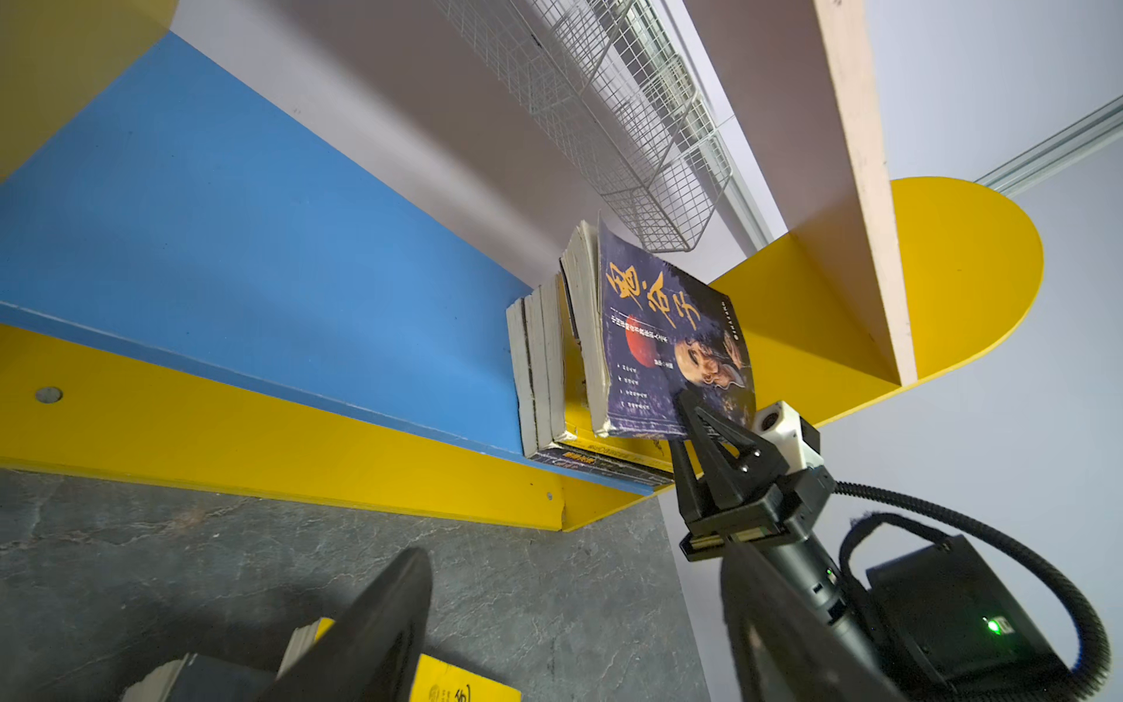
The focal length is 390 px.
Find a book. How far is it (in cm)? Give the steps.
Position in the image: (661, 337)
Endpoints: (644, 251), (679, 437)
Size in pixels = √((679 - 644)² + (437 - 251)²) = 189 px
Actual size ≈ 13.7 cm
Distance = focal length × actual size / size in pixels = 390 × 13.7 / 189 = 28.3 cm
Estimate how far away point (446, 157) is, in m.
0.511
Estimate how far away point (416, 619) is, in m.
0.087
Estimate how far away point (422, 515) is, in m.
0.375
